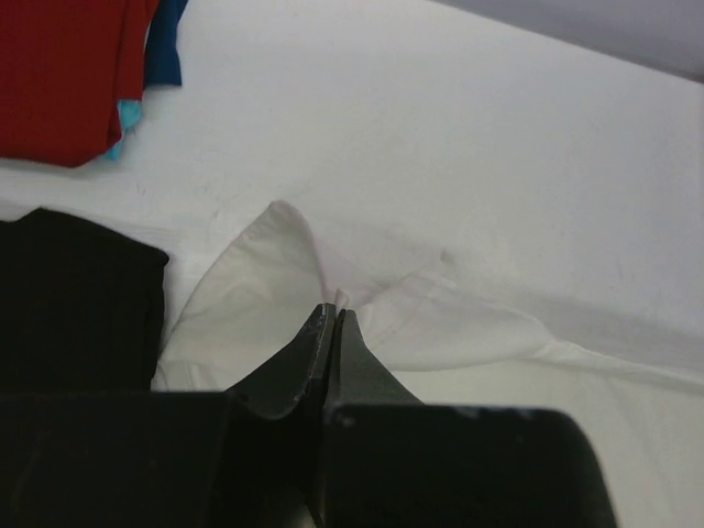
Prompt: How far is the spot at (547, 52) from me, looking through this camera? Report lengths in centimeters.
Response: 47.3 centimetres

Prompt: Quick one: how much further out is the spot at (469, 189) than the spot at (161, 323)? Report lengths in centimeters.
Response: 11.3 centimetres

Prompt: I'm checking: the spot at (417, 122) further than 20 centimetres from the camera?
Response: yep

